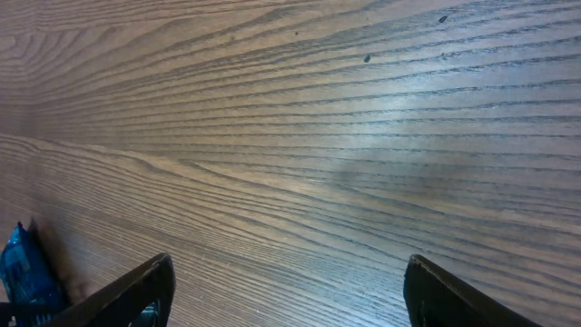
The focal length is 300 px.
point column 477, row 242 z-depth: 17.1cm
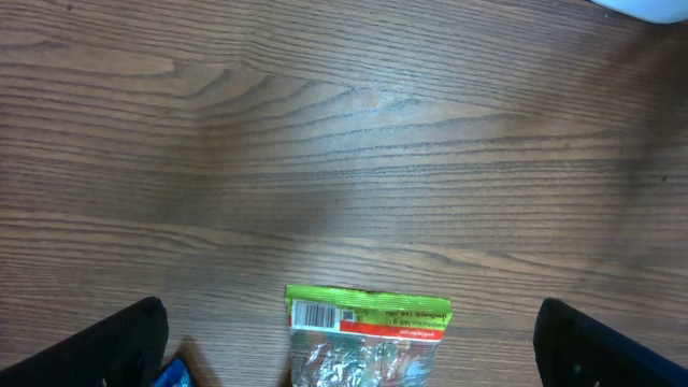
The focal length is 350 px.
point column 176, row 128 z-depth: 25.8cm
